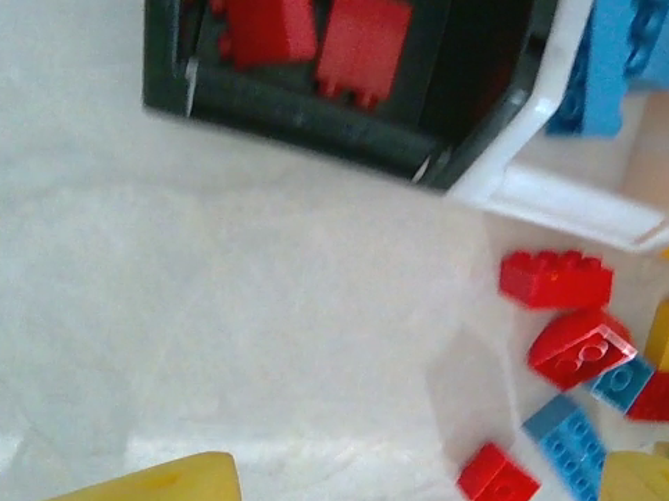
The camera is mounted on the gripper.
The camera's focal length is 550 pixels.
Operator: Gripper's leading side when heading for the red lego at (x=496, y=486), camera view: left or right?
Robot: right
Operator: To extend this photo's scene beyond the gripper, continuing away from the blue lego at (x=560, y=428), should I add canvas on the left or right edge?
Robot: left
